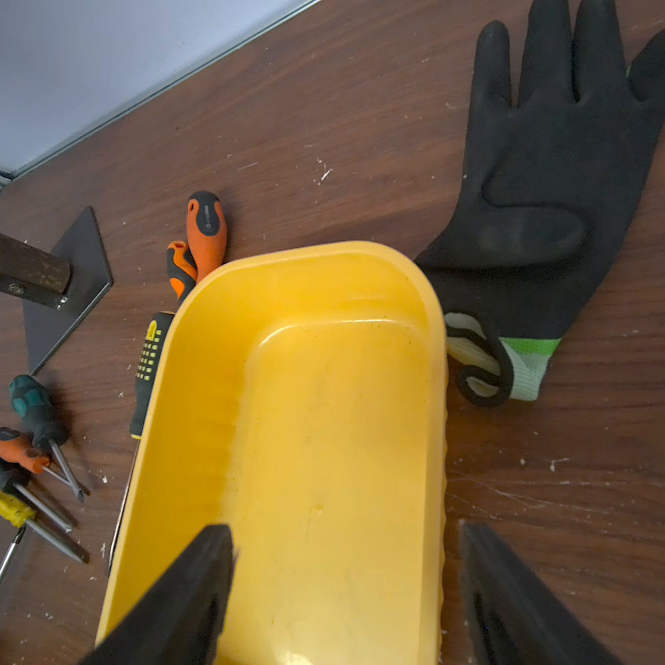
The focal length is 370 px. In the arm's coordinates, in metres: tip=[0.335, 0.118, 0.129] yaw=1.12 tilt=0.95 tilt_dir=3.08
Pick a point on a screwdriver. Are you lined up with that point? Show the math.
Screwdriver: at (30, 398)
Where the gripper would land if it went straight down: (446, 525)
Offset right in the picture ≈ -0.392 m
Offset up in the picture ≈ 0.096 m
Picture right, in the arm's axes = (cos(yaw), sin(yaw)) = (cos(1.12), sin(1.12)) = (0.436, 0.900)
Picture up, in the arm's axes = (-sin(yaw), cos(yaw)) = (-0.900, 0.436)
Move = offset right × picture right + offset up × picture up = -0.392 × (0.436, 0.900) + 0.096 × (-0.900, 0.436) = (-0.257, -0.311) m
Target = tip + move = (0.335, 0.118) + (-0.257, -0.311) = (0.078, -0.193) m
Length of the move = √((-0.257)² + (-0.311)²) = 0.403 m
Lined up (within 0.02 m)? 0.403 ≥ 0.02, so no
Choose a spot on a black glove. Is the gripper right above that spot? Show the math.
Black glove: at (558, 153)
Where the gripper would land if it went straight down: (446, 525)
Offset right in the picture ≈ 0.081 m
Offset up in the picture ≈ 0.168 m
Picture right, in the arm's axes = (cos(yaw), sin(yaw)) = (cos(1.12), sin(1.12)) = (0.436, 0.900)
Picture up, in the arm's axes = (-sin(yaw), cos(yaw)) = (-0.900, 0.436)
Move = offset right × picture right + offset up × picture up = 0.081 × (0.436, 0.900) + 0.168 × (-0.900, 0.436) = (-0.116, 0.146) m
Target = tip + move = (0.335, 0.118) + (-0.116, 0.146) = (0.219, 0.264) m
Length of the move = √((-0.116)² + 0.146²) = 0.186 m
Lined up (within 0.02 m)? 0.186 ≥ 0.02, so no
